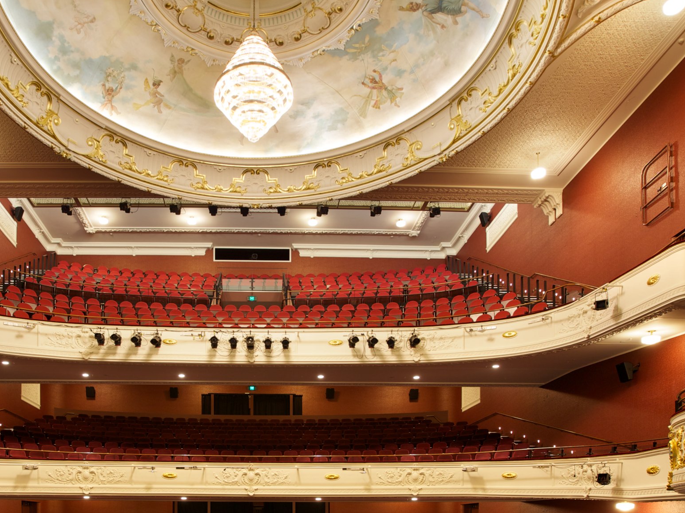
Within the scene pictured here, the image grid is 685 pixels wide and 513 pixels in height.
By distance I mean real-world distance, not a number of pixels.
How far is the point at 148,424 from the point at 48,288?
4.59 metres

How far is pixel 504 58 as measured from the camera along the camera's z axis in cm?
1421

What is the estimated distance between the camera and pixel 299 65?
16710 mm

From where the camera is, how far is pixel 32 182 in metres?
15.8

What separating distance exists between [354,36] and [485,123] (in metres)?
3.68

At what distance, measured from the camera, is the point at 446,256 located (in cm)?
2426

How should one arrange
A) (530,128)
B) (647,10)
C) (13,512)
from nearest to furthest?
(647,10), (530,128), (13,512)

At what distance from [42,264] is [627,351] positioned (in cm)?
1602

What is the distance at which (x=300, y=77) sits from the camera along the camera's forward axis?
1682cm

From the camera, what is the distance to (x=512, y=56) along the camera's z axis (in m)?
14.0

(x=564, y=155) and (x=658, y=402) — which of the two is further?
(x=564, y=155)

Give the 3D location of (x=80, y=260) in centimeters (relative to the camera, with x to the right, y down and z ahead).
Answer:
(-831, 12, 2258)

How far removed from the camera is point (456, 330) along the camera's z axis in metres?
15.7

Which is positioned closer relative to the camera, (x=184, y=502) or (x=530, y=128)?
(x=530, y=128)

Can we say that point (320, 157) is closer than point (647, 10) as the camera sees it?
No

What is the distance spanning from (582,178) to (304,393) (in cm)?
1048

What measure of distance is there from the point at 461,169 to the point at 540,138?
1.86 meters

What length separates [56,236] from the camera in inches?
874

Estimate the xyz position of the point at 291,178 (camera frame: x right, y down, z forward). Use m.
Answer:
(-1.23, -1.84, 17.26)

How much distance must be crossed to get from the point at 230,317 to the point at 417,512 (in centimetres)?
762

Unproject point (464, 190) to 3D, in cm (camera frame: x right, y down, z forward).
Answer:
(274, -149, 1729)

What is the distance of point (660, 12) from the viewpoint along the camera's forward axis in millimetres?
11664

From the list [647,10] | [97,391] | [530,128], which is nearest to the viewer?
[647,10]
